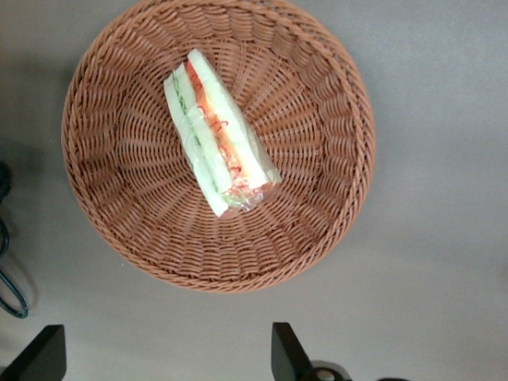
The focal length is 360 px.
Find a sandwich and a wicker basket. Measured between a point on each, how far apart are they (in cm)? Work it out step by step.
Sandwich: pixel (218, 136), depth ≈ 27.7 cm
Wicker basket: pixel (327, 205), depth ≈ 35.6 cm
Gap in the image plane ≈ 12.1 cm
Depth gap = 35.6 − 27.7 = 7.9 cm
Total distance = √(gap in the image plane² + depth gap²) = √(12.1² + 7.9²) = 14.5 cm
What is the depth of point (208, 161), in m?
0.274
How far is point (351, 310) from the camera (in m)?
0.445
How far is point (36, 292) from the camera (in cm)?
49.4
